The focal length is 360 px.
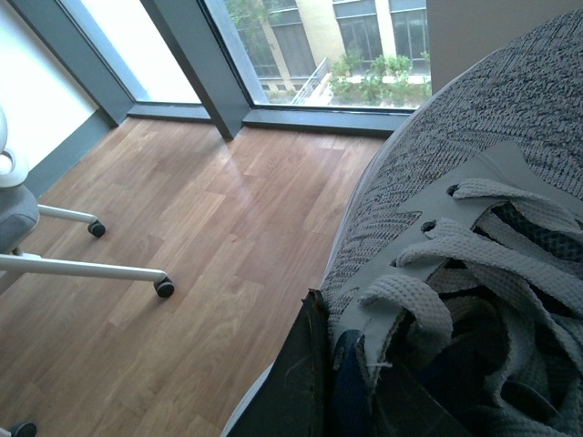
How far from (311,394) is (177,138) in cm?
162.9

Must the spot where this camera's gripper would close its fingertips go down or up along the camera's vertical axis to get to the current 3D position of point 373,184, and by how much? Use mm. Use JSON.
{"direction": "up", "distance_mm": 35}

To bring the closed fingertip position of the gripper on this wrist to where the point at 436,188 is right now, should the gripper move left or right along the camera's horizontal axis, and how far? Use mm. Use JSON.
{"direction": "right", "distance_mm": 32}

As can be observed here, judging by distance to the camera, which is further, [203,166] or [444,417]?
[203,166]

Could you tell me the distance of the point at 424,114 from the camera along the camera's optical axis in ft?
0.425

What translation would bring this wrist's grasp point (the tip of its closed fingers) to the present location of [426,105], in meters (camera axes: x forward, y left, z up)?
(0.033, -0.041, 0.065)

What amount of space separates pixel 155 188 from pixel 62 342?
59.7 centimetres

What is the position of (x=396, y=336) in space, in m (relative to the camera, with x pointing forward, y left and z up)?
(0.074, -0.022, -0.023)

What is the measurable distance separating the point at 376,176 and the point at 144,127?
6.030 ft

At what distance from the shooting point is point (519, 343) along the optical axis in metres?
0.087

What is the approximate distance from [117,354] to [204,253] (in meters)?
0.344

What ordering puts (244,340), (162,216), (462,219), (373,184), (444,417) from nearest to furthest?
(444,417) < (462,219) < (373,184) < (244,340) < (162,216)

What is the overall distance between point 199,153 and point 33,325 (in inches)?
31.47

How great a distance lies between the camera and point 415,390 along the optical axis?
0.208 ft

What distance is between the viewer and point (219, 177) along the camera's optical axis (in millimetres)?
1267

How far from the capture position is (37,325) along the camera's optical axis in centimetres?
111.3

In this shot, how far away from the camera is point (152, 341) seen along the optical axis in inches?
36.28

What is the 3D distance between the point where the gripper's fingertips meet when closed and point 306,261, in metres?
0.815

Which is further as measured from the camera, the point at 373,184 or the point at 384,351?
the point at 373,184

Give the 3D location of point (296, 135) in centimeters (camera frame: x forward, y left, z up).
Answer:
(127.4, -1.9, 31.0)

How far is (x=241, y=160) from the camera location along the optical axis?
1286mm

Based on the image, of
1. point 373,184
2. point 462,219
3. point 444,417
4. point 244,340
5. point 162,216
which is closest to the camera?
point 444,417

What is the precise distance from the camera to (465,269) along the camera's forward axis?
8.9 cm

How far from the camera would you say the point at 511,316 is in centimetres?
8.8

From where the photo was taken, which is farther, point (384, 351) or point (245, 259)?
point (245, 259)

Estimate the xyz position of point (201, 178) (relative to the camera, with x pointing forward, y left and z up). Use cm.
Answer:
(130.0, 31.9, 16.1)
